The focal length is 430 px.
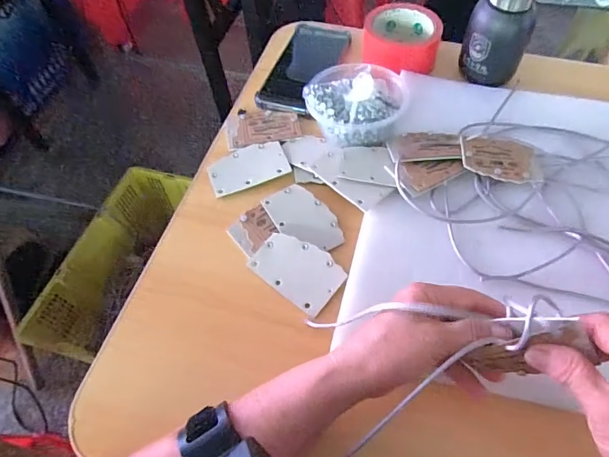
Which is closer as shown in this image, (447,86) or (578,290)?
(578,290)

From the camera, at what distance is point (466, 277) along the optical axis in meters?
0.377

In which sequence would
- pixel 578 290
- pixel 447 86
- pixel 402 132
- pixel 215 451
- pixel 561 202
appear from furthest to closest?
pixel 447 86 → pixel 402 132 → pixel 561 202 → pixel 578 290 → pixel 215 451

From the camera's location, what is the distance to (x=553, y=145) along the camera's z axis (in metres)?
0.448

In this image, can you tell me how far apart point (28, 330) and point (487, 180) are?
0.982m

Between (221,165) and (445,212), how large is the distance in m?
0.246

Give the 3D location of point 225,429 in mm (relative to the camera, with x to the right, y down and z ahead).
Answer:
(-50, 131, 274)

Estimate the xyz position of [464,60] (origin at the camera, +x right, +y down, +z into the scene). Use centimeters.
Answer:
(20.0, -20.6, 52.3)

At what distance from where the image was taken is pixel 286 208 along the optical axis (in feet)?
1.446

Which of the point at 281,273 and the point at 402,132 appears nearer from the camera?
the point at 281,273

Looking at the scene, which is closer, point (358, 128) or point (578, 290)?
point (578, 290)

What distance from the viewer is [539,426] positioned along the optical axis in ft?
1.047

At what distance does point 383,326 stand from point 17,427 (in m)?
1.144

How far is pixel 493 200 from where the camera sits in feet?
1.369

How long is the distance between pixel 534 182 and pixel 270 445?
355 mm

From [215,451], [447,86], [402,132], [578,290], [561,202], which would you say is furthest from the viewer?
[447,86]

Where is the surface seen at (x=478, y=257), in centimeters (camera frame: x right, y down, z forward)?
(16.5, 2.8, 38.7)

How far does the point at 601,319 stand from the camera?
24.6cm

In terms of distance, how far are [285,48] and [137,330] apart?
401 millimetres

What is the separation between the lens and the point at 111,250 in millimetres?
1104

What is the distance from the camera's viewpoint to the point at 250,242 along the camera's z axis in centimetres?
42.7

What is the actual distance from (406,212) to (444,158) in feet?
0.259

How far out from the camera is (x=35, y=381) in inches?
41.30
